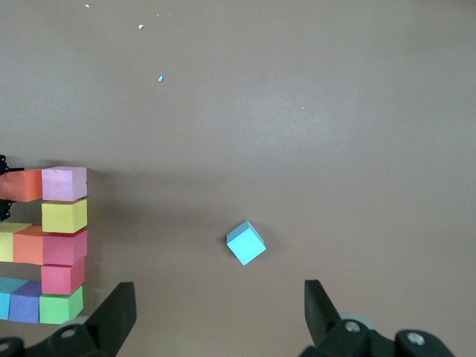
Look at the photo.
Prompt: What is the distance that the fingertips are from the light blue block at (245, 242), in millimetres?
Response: 430 mm

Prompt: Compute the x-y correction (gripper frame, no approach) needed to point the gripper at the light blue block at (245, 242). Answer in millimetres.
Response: right 27 mm; down 116 mm

